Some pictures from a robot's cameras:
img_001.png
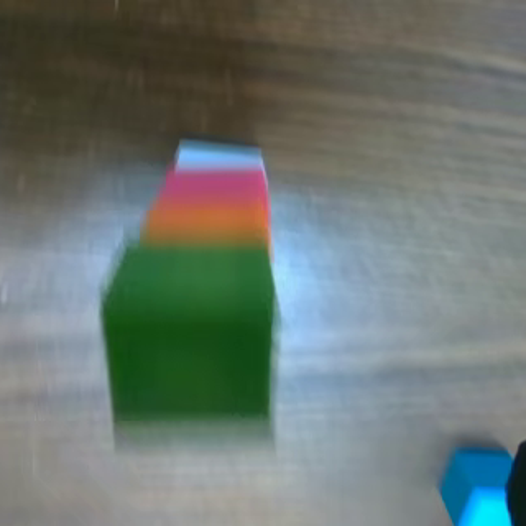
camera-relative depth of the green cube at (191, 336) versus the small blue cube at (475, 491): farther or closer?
Closer
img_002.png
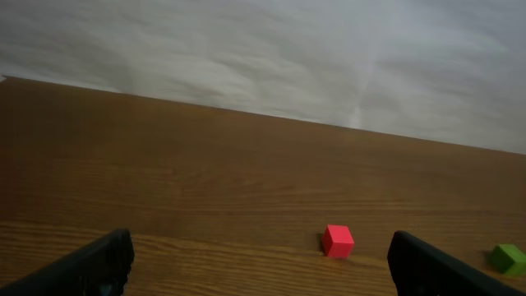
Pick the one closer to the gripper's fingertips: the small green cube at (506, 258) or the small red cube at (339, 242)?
The small red cube
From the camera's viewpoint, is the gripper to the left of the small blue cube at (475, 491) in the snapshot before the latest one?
Yes
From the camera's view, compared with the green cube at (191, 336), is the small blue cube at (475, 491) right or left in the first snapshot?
Right
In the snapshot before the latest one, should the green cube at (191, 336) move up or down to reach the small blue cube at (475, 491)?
Down
